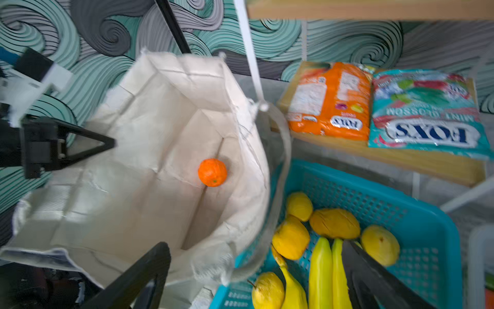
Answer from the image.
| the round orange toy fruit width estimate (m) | 0.071 |
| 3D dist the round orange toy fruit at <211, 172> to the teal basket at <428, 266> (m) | 0.397 |
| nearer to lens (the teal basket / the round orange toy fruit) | teal basket |
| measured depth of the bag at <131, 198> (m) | 0.325 |
